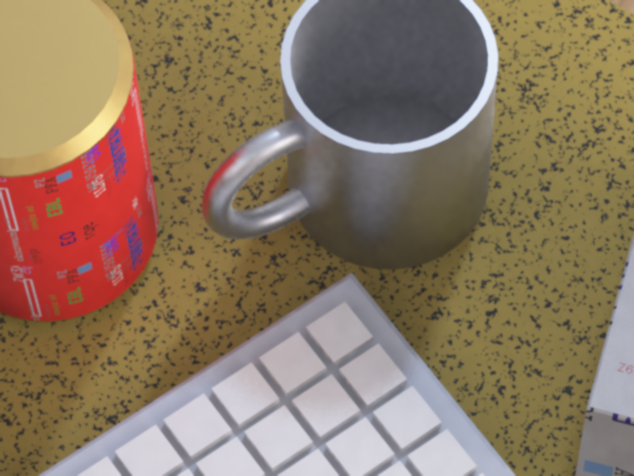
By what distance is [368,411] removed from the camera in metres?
0.85

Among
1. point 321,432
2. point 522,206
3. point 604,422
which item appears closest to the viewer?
point 604,422

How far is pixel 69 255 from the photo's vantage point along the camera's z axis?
2.769 ft

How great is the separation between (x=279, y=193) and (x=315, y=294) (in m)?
0.04

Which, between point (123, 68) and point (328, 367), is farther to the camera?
point (328, 367)

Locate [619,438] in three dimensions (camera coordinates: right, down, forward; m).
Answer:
(0.093, 0.061, 0.798)

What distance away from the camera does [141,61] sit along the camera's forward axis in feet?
3.07

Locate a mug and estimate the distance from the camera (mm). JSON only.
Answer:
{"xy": [377, 100], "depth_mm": 920}

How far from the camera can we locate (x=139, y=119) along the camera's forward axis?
83.1 centimetres

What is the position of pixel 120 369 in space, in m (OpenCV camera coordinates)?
(-0.066, 0.044, 0.879)

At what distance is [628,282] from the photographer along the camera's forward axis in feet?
2.64

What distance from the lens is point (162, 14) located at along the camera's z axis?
94.4 cm

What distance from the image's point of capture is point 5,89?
80.2cm

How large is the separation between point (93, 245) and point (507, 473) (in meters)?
0.15

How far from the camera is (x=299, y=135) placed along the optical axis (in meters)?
0.84

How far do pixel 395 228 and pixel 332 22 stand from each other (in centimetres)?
7.1

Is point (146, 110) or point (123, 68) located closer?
point (123, 68)

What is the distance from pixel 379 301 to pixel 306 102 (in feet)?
0.24
